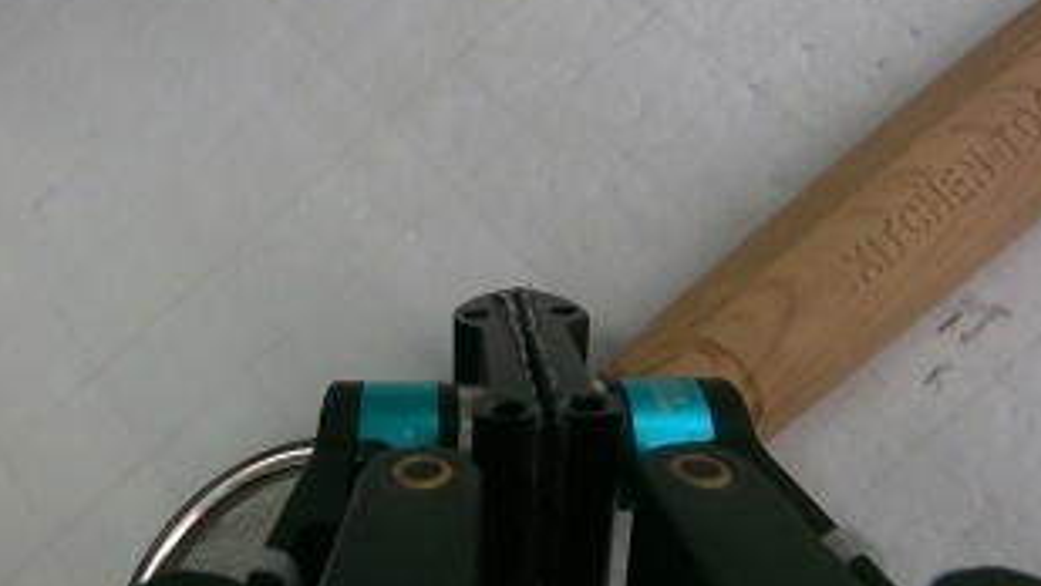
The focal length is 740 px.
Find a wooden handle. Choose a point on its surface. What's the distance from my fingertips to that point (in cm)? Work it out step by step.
Where the fingertips would meet: at (495, 368), depth ~ 11.2 cm
Wooden handle: at (1002, 136), depth ~ 10.1 cm
Forward = object depth - fingertip depth = 10.1 - 11.2 = -1.1 cm
Right of the fingertips ~ 6.9 cm
Down from the fingertips ~ -3.3 cm
Total distance = sqrt(forward**2 + right**2 + down**2) = sqrt((-1.1)**2 + 6.9**2 + (-3.3)**2) = 7.7 cm
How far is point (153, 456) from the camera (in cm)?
13.0
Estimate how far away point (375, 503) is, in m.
0.065
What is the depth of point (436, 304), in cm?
12.5
